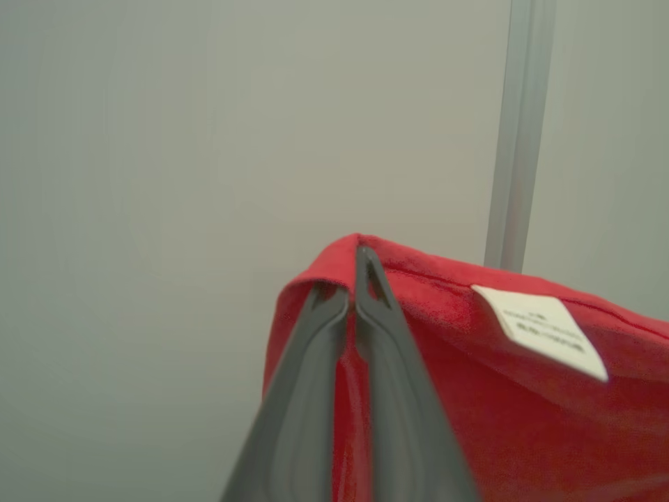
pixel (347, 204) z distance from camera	34.3 centimeters
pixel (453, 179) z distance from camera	36.2 centimeters
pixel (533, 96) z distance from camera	34.9 centimeters
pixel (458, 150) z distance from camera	35.2 centimeters
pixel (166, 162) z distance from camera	29.9 centimeters
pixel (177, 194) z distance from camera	30.7 centimeters
